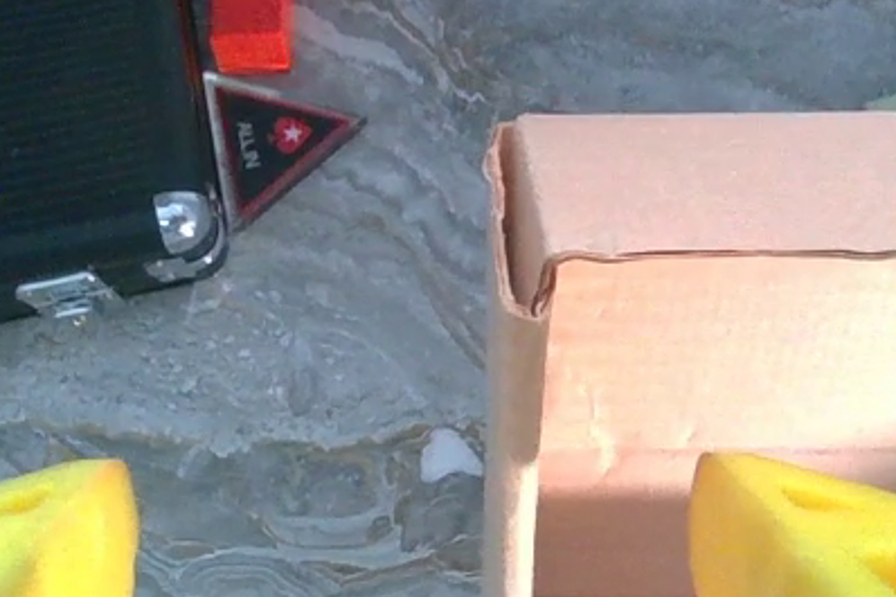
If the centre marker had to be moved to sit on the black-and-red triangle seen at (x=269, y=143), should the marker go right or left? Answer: Left.
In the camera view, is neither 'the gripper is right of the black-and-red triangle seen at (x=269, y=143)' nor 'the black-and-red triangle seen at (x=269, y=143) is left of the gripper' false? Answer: Yes.
